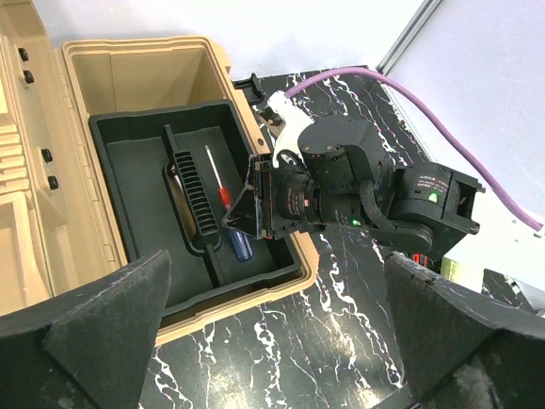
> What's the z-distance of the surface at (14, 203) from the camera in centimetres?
It's 18 centimetres away.
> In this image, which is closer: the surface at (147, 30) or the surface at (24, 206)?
The surface at (24, 206) is the nearer one.
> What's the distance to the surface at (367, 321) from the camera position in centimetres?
Depth: 67 centimetres.
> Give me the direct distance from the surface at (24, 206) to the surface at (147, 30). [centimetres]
They're about 53 centimetres apart.
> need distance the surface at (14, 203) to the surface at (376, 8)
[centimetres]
The distance is about 85 centimetres.
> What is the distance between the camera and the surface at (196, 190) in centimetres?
Looks like 49 centimetres.
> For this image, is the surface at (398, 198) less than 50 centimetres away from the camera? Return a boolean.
True
